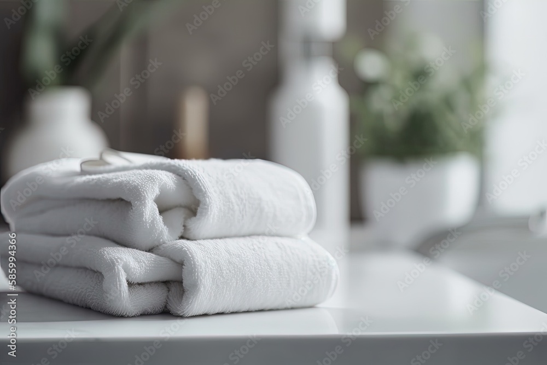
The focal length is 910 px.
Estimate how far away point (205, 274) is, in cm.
56.2
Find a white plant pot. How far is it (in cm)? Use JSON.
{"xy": [418, 196], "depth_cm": 89.9}
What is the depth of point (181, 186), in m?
0.58
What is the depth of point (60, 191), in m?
0.60
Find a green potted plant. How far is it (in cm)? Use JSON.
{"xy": [417, 138], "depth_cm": 92.8}
